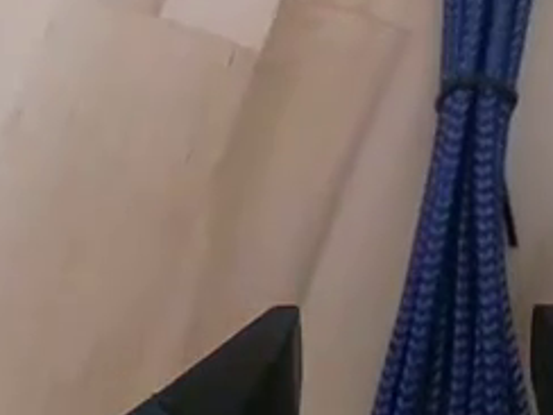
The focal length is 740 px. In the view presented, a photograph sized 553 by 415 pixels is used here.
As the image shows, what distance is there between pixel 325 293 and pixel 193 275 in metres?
0.03

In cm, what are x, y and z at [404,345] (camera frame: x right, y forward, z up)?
(2.2, 12.0, -2.3)

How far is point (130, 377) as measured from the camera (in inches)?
5.62

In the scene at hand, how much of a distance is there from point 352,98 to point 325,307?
0.129 ft

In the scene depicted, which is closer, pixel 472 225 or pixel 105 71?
pixel 472 225

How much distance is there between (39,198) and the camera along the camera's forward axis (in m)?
0.15

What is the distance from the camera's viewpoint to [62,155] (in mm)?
151

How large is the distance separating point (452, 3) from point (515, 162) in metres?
0.03

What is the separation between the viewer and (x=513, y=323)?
0.414 ft

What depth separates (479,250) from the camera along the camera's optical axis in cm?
11.8

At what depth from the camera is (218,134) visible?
0.472 ft

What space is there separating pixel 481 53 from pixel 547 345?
53mm

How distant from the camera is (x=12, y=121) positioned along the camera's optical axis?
0.15m

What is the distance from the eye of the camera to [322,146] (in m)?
0.14

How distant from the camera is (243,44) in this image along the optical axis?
5.69 inches

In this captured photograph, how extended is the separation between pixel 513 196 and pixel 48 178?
0.09 meters

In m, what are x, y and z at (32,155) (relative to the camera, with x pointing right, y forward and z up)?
(-0.048, 0.153, 0.010)

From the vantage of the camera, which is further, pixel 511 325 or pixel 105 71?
pixel 105 71

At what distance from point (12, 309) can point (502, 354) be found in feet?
0.31

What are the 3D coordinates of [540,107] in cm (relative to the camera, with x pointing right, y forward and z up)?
(4.8, 12.9, 1.8)

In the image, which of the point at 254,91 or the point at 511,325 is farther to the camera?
the point at 254,91
